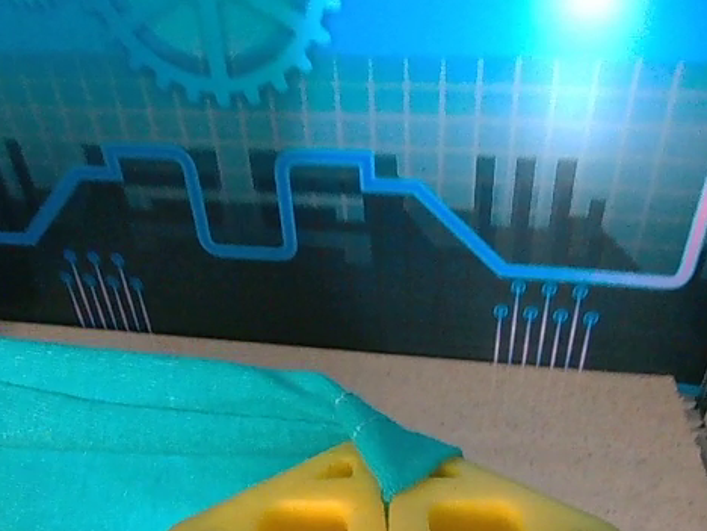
Order point (x=669, y=93) and point (x=416, y=359) by distance to the camera: which is closest? point (x=669, y=93)
Looking at this photo, would you say point (x=8, y=312) is nearer to the camera than point (x=148, y=164)? (Y/N) N
Compare the depth of point (x=535, y=400) and point (x=447, y=114); which is closer to the camera? point (x=447, y=114)
How far away does point (x=488, y=136) sit from the point where this was shot? No need to be exact. 24 in
